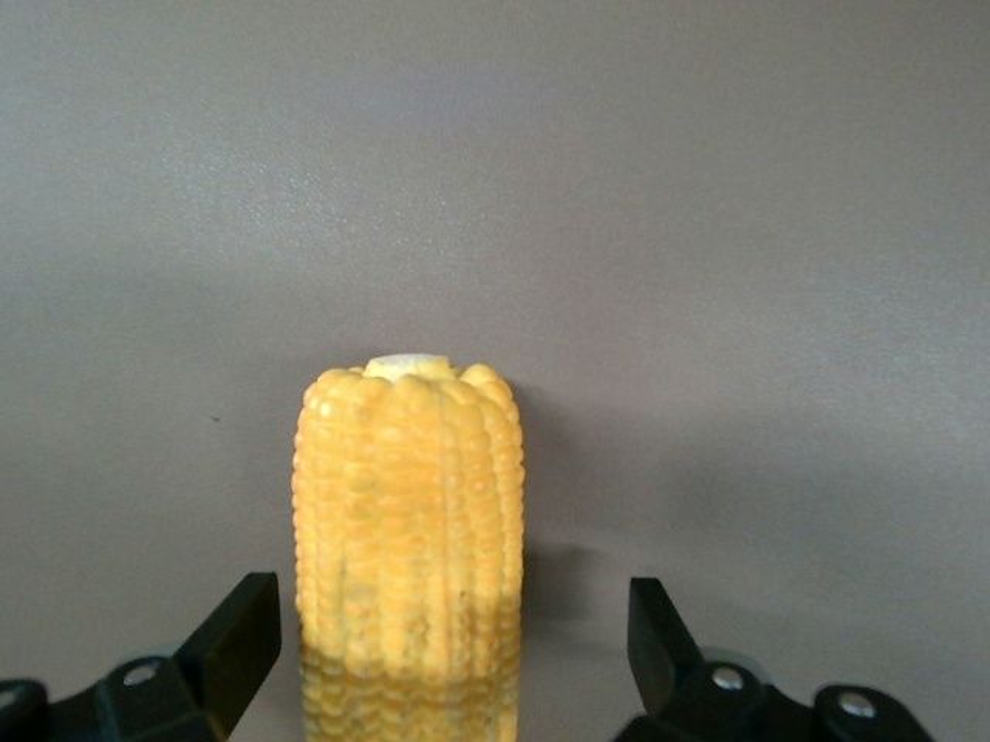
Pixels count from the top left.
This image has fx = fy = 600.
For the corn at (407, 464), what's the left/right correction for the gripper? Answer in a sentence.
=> Measured sideways from the fingers, the position of the corn at (407, 464) is 0.3 inches left.
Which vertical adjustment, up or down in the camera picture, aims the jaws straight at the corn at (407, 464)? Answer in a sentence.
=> To line up on the corn at (407, 464), the camera view shows the gripper should go up.
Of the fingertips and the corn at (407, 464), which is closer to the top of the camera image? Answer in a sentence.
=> The corn at (407, 464) is closer to the top edge than the fingertips.
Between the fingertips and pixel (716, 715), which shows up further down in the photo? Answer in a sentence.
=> In the photo, pixel (716, 715) appears further down.
